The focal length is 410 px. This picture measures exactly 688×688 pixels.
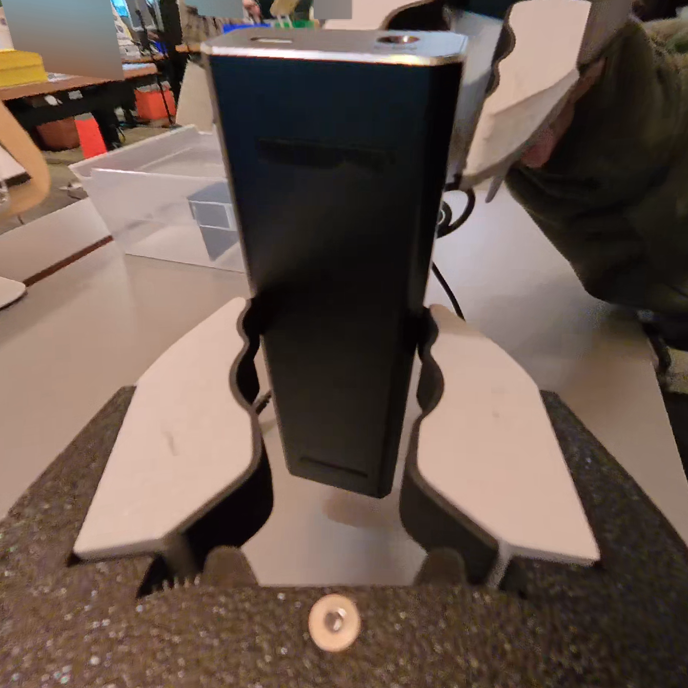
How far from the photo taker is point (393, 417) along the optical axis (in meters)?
0.136

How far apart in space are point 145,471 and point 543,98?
0.153 m

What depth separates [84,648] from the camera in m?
0.047

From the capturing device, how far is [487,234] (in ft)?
1.587

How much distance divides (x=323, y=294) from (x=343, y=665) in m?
0.081

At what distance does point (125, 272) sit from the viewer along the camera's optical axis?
0.455m

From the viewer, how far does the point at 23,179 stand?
1.256ft

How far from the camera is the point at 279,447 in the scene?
25.9 cm

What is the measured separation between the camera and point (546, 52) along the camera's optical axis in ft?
0.456

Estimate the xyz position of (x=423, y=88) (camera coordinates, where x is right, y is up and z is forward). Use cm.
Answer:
(1.4, 4.5, 7.3)

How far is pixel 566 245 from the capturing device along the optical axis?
0.912 ft

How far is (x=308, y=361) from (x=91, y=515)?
0.239ft

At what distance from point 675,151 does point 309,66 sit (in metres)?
0.230

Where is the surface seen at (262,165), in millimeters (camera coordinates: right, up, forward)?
(-18, 39, 90)

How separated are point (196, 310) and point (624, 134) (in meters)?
0.341

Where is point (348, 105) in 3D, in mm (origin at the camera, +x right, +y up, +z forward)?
(1, 45, 77)

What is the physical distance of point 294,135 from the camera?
0.083 meters
